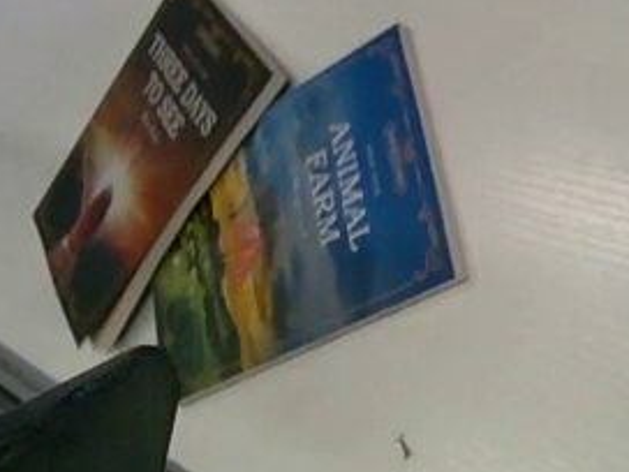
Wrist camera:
Measured from the camera, pixel (359, 24) is 50 cm away.
Relative to the camera, pixel (190, 392) sits at a depth of 53 cm.
Measured in 3D, the distance from pixel (433, 315) to pixel (190, 392) is 17 cm.
The depth at pixel (324, 130) is 49 cm.
The 3D distance between pixel (274, 350) and pixel (181, 137) comes to 15 cm.
The camera is separated from pixel (209, 126) by 55 cm.
distance from pixel (324, 130) to pixel (209, 126) is roughly 8 cm
